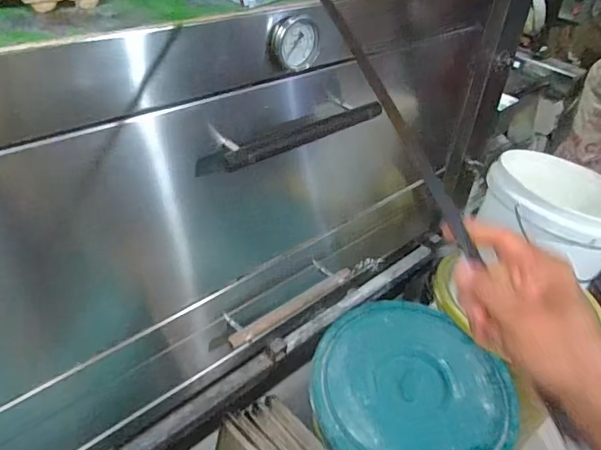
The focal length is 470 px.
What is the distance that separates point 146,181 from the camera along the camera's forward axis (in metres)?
1.670

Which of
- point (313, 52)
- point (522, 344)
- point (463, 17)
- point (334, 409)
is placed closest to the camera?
point (522, 344)

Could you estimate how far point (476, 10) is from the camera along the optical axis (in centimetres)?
114.4

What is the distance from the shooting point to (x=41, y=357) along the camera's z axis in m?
1.277

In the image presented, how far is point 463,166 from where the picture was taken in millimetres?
1376

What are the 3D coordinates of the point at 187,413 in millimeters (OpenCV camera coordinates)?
(-247, 413, 1067)

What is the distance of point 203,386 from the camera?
108.2cm

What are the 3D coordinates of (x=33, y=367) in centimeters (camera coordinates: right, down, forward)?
(-68.5, 36.5, 125.7)

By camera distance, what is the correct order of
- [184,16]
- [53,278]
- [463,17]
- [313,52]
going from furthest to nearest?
[53,278], [463,17], [313,52], [184,16]

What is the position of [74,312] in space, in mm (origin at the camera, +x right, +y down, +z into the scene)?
(-640, 248, 1372)

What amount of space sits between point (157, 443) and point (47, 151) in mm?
857

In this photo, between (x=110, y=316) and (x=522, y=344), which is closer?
(x=522, y=344)

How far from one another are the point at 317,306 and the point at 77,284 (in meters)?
0.710

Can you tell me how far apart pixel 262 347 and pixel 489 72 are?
35.42 inches

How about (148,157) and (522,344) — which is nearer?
(522,344)

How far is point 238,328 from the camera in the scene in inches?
37.80

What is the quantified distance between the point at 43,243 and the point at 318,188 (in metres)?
0.885

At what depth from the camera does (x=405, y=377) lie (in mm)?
1067

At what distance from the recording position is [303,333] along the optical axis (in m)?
1.221

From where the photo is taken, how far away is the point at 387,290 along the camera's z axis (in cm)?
139.4

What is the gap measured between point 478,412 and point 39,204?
1244 mm

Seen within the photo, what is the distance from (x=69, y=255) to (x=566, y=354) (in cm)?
139.0

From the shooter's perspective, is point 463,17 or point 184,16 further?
point 463,17
